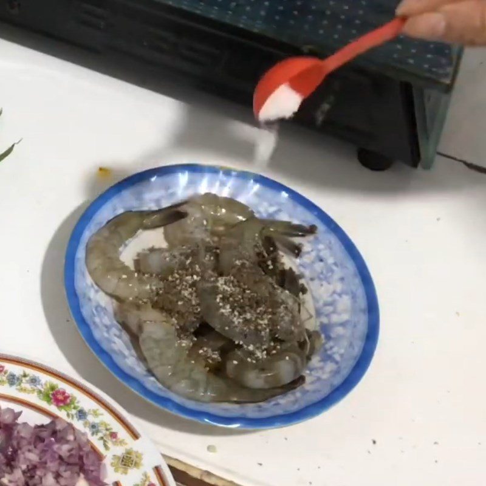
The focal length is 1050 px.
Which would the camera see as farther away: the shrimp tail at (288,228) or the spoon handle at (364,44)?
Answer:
shrimp tail
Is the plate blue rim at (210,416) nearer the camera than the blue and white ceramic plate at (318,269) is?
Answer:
Yep
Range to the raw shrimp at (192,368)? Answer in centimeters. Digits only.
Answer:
64.7
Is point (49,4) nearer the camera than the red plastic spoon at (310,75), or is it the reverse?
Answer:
red plastic spoon at (310,75)
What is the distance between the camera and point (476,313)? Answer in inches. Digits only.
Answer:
29.8
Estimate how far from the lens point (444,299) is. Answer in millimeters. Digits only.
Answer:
760
